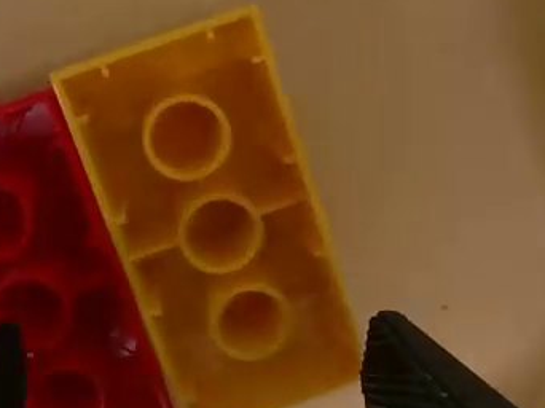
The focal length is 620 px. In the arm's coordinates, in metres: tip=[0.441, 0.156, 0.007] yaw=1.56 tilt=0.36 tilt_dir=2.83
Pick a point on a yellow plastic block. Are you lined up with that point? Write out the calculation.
Yellow plastic block: at (266, 378)
Spot straight below the gripper: (193, 337)
Error right in the image ≈ 0.013 m
Error up in the image ≈ -0.009 m
Image right, in the arm's axes = (cos(yaw), sin(yaw)) = (cos(1.56), sin(1.56)) = (0.011, 1.000)
Image up, in the arm's axes = (-sin(yaw), cos(yaw)) = (-1.000, 0.011)
Move = error right * image right + error up * image up = 0.013 * (0.011, 1.000) + (-0.009) * (-1.000, 0.011) = (0.009, 0.013) m
Goal = tip + move = (0.441, 0.156) + (0.009, 0.013) = (0.450, 0.169) m
Length of the move = sqrt(0.009^2 + 0.013^2) = 0.016 m
Lined up (within 0.02 m)? 0.016 < 0.02, so yes
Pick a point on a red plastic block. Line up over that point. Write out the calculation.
Red plastic block: at (26, 247)
Spot straight below the gripper: (193, 337)
Error right in the image ≈ -0.025 m
Error up in the image ≈ 0.016 m
Image right, in the arm's axes = (cos(yaw), sin(yaw)) = (cos(1.56), sin(1.56)) = (0.011, 1.000)
Image up, in the arm's axes = (-sin(yaw), cos(yaw)) = (-1.000, 0.011)
Move = error right * image right + error up * image up = -0.025 * (0.011, 1.000) + 0.016 * (-1.000, 0.011) = (-0.016, -0.025) m
Goal = tip + move = (0.441, 0.156) + (-0.016, -0.025) = (0.425, 0.131) m
Length of the move = sqrt((-0.016)^2 + (-0.025)^2) = 0.030 m
Already lined up (within 0.02 m)? 0.030 >= 0.02, so no
